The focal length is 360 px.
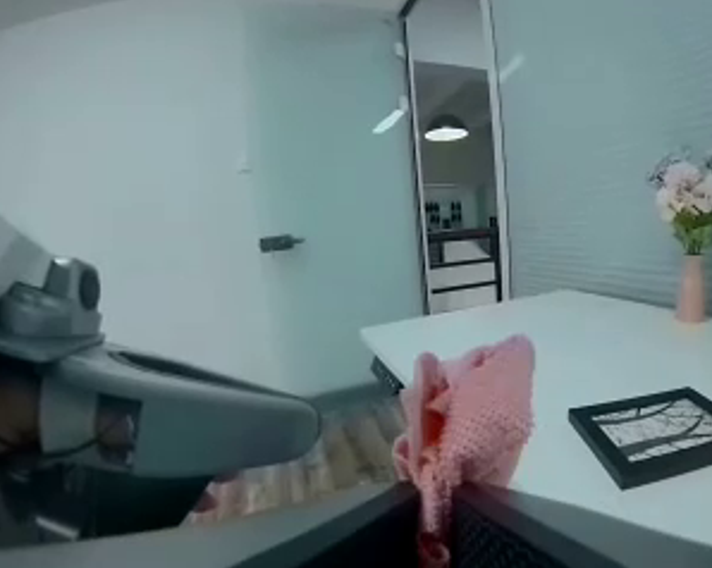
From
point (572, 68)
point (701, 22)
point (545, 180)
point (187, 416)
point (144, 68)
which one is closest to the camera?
point (187, 416)

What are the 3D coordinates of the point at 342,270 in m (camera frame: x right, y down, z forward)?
(-0.073, -0.072, 1.974)

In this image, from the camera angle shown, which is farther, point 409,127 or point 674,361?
point 409,127

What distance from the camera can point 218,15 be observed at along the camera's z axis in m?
1.721

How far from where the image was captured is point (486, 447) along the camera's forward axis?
3.77 inches

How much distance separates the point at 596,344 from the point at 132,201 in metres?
2.054

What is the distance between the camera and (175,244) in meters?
1.818

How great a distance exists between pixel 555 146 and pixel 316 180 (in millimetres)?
1284

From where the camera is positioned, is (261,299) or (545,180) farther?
(261,299)

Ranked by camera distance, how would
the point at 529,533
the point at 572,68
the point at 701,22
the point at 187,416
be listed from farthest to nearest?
1. the point at 572,68
2. the point at 701,22
3. the point at 187,416
4. the point at 529,533

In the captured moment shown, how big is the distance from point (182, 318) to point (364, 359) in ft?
3.278

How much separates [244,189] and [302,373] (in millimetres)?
1018

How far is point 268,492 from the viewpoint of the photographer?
149.7 cm

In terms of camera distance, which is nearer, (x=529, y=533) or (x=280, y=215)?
(x=529, y=533)

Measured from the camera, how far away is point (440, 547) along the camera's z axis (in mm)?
91

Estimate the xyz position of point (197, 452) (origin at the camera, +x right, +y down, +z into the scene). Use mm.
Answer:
(-57, 57, 118)

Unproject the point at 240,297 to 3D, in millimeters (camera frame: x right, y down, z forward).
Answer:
(-605, 65, 1895)

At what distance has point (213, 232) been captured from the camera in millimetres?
1845

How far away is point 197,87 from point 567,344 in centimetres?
204.9

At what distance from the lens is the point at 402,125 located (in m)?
1.953

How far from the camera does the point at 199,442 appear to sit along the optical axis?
0.119m

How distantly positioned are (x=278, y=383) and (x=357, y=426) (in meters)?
0.499

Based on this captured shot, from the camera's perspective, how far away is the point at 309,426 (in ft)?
0.472
